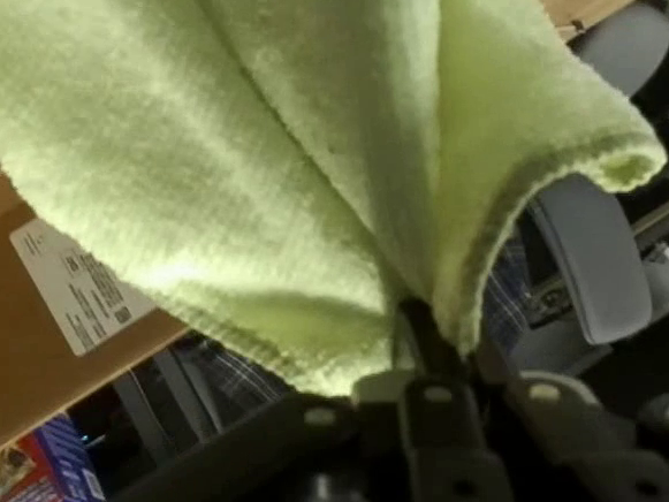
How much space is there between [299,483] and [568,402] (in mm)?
44

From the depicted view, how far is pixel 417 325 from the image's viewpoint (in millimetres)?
154

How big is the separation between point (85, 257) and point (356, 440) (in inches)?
18.57

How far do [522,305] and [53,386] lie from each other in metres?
0.99

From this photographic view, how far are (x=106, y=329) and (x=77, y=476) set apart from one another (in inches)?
16.55

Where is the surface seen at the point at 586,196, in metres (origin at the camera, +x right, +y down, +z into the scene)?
(0.598, -0.131, 2.044)

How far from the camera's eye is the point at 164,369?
272.8cm

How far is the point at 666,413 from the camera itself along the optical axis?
0.406ft

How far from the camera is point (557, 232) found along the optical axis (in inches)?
76.18

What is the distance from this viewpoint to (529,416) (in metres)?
0.12

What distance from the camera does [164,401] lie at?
273.1 cm

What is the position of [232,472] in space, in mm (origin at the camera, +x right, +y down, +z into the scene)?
(-13, 28, 106)

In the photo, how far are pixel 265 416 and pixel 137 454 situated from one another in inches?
106.73

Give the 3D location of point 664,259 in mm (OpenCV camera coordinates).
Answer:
(1094, 28, 2870)

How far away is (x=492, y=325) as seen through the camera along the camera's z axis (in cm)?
137.5

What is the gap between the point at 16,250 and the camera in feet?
1.86

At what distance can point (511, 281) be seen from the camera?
1.39 metres
